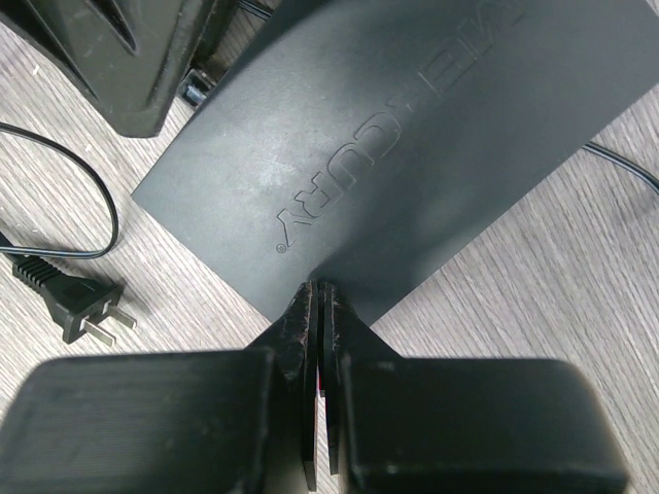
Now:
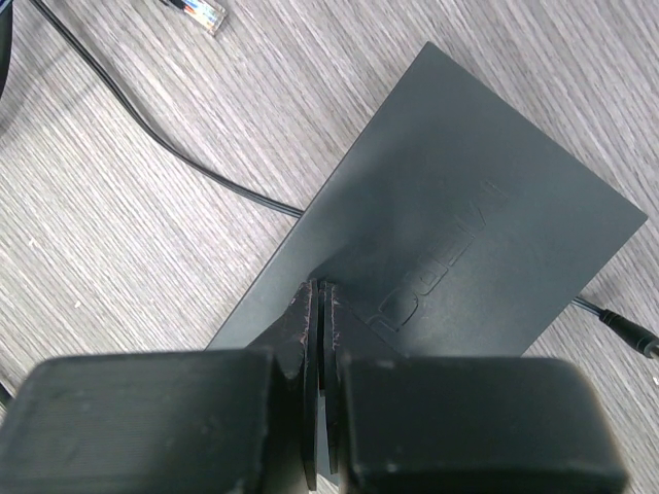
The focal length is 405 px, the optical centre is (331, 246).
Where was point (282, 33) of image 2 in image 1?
out of view
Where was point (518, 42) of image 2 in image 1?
out of view
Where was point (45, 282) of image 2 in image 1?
[53, 120]
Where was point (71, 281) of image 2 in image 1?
[81, 120]
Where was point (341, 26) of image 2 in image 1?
out of view
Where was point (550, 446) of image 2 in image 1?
on the gripper
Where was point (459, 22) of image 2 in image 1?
out of view
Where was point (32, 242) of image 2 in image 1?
[37, 71]
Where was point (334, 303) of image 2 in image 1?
on the gripper
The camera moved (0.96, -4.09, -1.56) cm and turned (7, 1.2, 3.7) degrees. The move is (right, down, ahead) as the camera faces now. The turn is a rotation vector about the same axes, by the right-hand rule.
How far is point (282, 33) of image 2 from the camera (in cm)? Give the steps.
Same point in image 1: out of view, so can't triangulate
Estimated depth: about 15.9 cm
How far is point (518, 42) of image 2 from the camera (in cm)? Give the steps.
Same point in image 1: out of view, so can't triangulate
Estimated depth: about 15.6 cm
